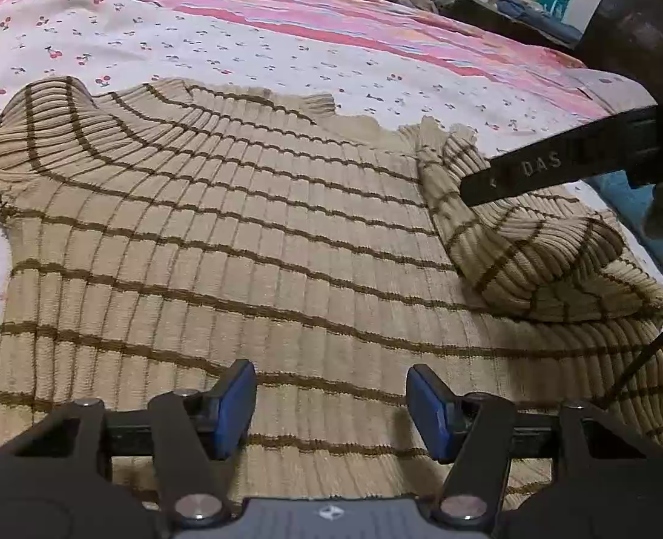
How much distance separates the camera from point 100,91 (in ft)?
0.969

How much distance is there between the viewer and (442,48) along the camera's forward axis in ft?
2.347

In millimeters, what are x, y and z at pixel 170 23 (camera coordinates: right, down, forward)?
(-189, -288, 448)

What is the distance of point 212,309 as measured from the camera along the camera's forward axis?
0.170 m

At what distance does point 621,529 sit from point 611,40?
1.742 meters

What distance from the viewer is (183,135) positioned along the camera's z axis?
25.1 cm

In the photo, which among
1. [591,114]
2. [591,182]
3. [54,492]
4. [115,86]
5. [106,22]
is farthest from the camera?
[591,114]

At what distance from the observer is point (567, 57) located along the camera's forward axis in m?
1.238

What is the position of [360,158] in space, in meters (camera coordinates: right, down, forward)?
(0.019, -0.073, 0.292)

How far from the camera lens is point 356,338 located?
18.8 centimetres

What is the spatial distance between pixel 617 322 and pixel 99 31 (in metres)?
0.525

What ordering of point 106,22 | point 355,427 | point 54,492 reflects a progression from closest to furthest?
point 54,492
point 355,427
point 106,22

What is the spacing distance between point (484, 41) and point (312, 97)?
83.0 cm

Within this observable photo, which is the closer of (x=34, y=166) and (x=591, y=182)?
(x=34, y=166)

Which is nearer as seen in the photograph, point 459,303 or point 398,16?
point 459,303

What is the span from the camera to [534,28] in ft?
4.479

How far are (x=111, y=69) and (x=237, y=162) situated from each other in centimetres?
18.9

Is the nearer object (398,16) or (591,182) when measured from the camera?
(591,182)

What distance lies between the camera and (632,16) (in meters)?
1.133

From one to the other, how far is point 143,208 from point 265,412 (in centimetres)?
10.8

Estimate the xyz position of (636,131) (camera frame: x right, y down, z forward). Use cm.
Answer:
(10.2, -4.6, 12.1)

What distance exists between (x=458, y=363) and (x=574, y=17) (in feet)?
6.610

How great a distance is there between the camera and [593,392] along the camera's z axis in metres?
0.205
